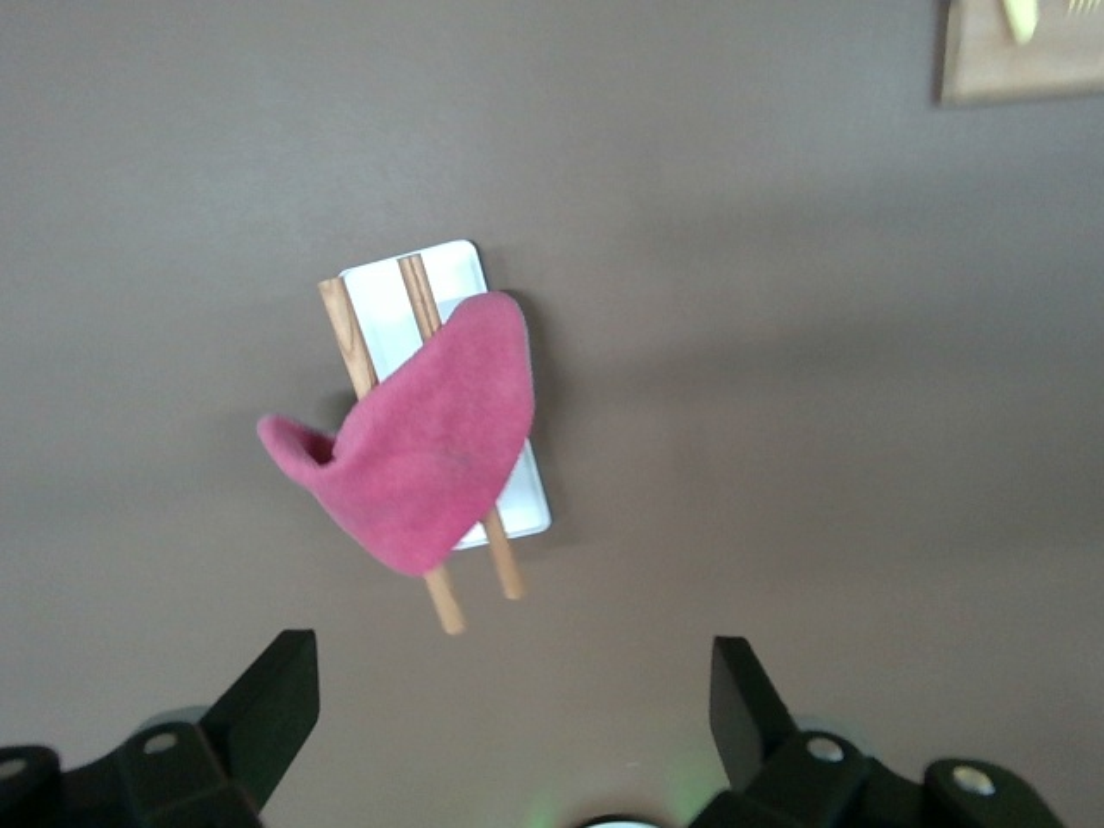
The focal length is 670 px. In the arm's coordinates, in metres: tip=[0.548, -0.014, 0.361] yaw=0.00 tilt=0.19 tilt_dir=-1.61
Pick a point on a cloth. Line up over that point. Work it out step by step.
Cloth: at (421, 439)
Going straight down, the gripper lands at: (546, 370)
Error right in the image ≈ -0.071 m
Error up in the image ≈ -0.012 m
Image right, in the arm's axes = (cos(yaw), sin(yaw)) = (cos(0.00), sin(0.00)) = (1.000, 0.000)
Image up, in the arm's axes = (-sin(yaw), cos(yaw)) = (0.000, 1.000)
Move = error right × image right + error up × image up = -0.071 × (1.000, 0.000) + (-0.012) × (0.000, 1.000) = (-0.071, -0.012) m
Goal = tip + move = (0.548, -0.014) + (-0.071, -0.012) = (0.477, -0.026) m
Distance to move = √((-0.071)² + (-0.012)²) = 0.072 m
Already lined up (within 0.02 m)? 0.072 ≥ 0.02, so no
